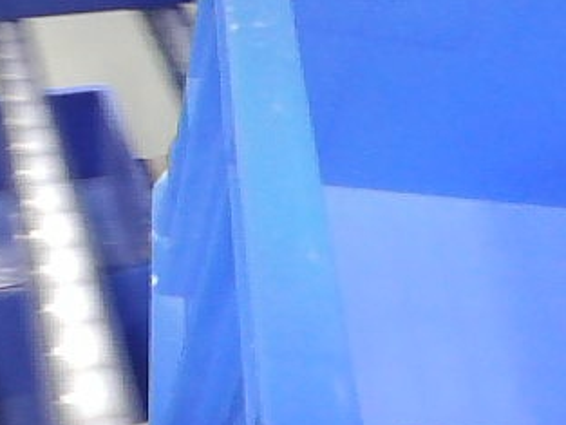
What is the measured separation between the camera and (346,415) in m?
0.107

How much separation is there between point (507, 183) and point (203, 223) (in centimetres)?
17.2

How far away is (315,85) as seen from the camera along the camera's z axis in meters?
0.333

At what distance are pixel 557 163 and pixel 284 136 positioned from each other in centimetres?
26.9

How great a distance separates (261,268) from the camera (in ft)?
0.390

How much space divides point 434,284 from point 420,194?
0.048 metres

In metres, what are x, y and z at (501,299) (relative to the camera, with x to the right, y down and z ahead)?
(0.089, 0.035, 0.358)

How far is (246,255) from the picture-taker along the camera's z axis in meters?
0.124

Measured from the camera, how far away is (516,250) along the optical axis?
376 mm

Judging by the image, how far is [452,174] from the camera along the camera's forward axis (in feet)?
1.242

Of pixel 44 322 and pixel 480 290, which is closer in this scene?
pixel 480 290

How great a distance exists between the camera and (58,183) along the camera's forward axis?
24.30 inches

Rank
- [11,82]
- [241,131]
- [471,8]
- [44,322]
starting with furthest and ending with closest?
[11,82], [44,322], [471,8], [241,131]

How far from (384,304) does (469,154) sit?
0.077 m

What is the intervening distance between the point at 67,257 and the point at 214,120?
0.314 meters

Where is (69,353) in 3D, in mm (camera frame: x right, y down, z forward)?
(-111, 74, 467)

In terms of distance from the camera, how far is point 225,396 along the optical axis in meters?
0.187

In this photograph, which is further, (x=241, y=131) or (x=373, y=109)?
(x=373, y=109)

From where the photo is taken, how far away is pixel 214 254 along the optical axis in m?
0.223

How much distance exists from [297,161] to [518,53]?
8.58 inches

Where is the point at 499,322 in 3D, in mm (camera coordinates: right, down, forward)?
(87, 44, 351)

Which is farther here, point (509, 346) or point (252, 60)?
point (509, 346)

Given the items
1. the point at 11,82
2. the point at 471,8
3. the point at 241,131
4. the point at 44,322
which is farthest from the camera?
the point at 11,82
